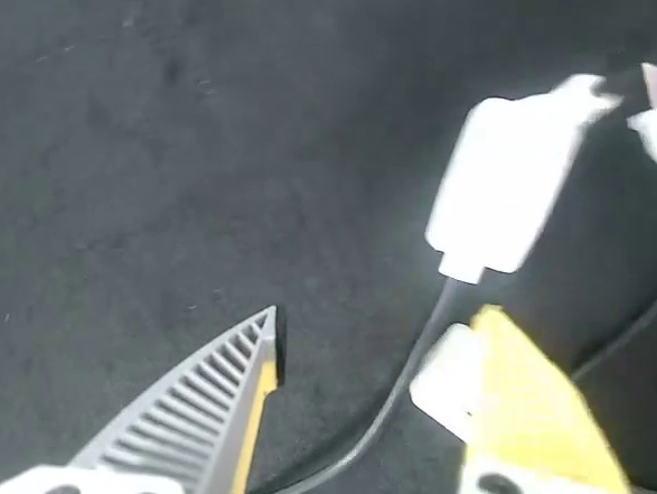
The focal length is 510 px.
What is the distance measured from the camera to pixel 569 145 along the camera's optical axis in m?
0.153

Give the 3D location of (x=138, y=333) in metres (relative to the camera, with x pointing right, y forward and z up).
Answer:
(-0.073, 0.194, -0.033)

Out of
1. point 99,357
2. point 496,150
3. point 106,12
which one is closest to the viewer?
point 496,150

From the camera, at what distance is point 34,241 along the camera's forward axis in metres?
0.191

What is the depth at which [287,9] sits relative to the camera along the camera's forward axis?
0.170 meters

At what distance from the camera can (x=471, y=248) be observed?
162 millimetres

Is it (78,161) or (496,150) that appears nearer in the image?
(496,150)

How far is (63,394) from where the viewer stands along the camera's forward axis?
20.1 cm

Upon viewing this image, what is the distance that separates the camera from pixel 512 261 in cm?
16.1

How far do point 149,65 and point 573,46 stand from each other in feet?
0.464

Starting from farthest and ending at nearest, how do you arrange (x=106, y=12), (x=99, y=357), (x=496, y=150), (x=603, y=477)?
(x=99, y=357) → (x=106, y=12) → (x=496, y=150) → (x=603, y=477)

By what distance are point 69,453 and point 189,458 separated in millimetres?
158

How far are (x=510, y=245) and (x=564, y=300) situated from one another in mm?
37

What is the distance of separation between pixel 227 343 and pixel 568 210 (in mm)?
125

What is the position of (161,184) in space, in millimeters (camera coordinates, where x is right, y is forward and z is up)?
(-61, 183, 23)

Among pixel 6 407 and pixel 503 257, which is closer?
pixel 503 257

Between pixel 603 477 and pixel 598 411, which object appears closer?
pixel 603 477

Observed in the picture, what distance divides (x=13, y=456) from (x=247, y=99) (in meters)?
0.175

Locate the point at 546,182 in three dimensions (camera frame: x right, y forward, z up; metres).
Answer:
(0.064, 0.154, 0.019)

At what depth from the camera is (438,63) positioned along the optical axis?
170mm

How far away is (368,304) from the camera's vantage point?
0.185 m

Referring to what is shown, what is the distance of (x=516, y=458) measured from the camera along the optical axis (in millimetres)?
76

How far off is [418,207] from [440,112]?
3.3 centimetres
